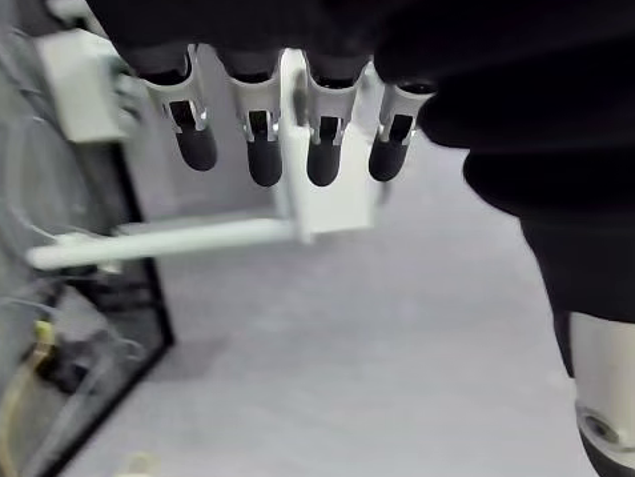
The depth gap between the spot at (477, 401) and the farther spot at (408, 305) is 41.5 cm.
The z-distance from the camera to the spot at (265, 424) is 98.3 cm.
Depth comparison of the spot at (200, 388) and the spot at (575, 248): the farther is the spot at (200, 388).
Between the spot at (388, 463) and the spot at (226, 371), the one closer to the camera is the spot at (388, 463).
The direct distance between the spot at (408, 305) and the spot at (575, 248) works out to 133.7 cm.
A string stretched from the spot at (226, 371) to the spot at (477, 401) would measure 73.3 cm.
